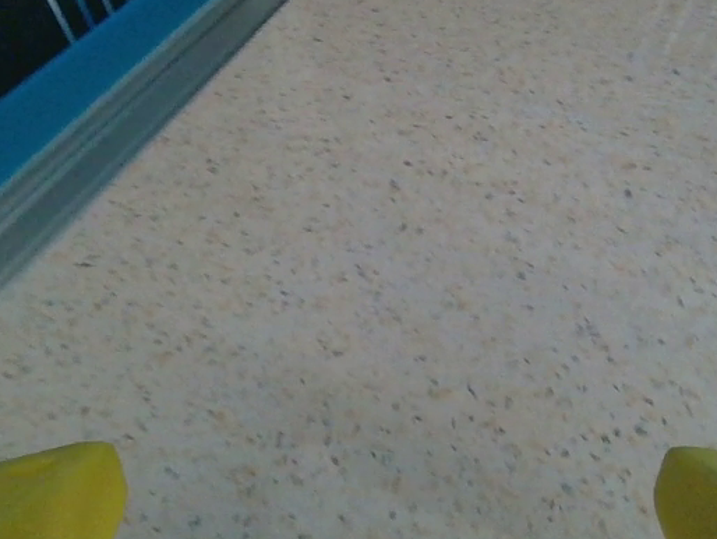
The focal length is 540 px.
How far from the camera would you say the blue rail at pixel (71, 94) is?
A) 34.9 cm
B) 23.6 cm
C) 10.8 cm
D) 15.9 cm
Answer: A
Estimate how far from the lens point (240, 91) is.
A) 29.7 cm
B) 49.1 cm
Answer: A
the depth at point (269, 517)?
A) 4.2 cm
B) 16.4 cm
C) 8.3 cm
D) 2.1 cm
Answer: B
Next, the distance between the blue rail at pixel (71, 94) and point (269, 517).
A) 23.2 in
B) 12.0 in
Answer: B
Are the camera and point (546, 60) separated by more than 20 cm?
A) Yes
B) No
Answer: A
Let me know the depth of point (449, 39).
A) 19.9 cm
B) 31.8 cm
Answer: B
